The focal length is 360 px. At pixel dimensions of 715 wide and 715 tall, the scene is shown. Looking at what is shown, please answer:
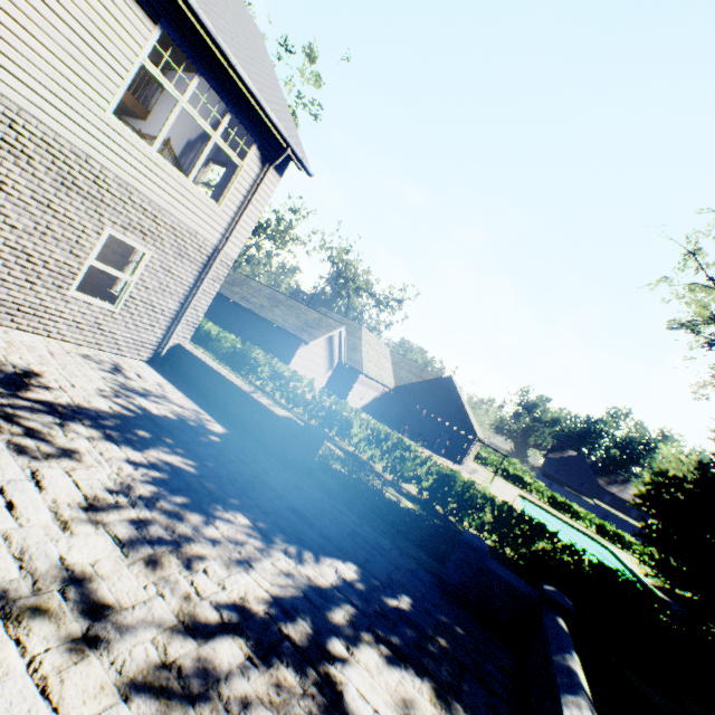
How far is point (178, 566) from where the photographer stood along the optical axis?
346 centimetres

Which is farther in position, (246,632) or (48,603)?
(246,632)

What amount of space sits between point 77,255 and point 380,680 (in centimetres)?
853

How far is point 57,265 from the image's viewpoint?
6.89 metres

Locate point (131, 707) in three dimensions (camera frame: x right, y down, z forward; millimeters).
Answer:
(-1404, 2174, 2219)

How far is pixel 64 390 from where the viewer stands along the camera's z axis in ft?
18.2

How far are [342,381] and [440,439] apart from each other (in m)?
13.0

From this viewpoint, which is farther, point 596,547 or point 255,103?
point 596,547

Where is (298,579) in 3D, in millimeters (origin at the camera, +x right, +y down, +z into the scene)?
(-697, 2634, 4246)

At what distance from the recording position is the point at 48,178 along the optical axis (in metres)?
6.25

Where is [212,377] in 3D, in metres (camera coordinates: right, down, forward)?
(-3.65, 0.49, 9.02)

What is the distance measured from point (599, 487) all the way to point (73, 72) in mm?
95294

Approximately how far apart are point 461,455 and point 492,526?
75.8 feet

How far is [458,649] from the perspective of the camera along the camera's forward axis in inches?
181

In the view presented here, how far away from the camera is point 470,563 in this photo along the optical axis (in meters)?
5.86

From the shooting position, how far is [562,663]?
389cm

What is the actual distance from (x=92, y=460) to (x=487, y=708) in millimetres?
5276

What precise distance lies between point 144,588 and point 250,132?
9498 millimetres

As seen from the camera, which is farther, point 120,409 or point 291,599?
point 120,409

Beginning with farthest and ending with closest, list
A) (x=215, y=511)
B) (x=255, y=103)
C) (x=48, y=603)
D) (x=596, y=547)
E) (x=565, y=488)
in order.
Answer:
(x=565, y=488)
(x=596, y=547)
(x=255, y=103)
(x=215, y=511)
(x=48, y=603)

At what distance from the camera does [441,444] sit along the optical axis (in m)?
36.9

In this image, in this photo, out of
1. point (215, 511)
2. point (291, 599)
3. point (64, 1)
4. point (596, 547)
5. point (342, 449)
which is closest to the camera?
point (291, 599)

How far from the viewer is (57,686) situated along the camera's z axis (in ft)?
6.98
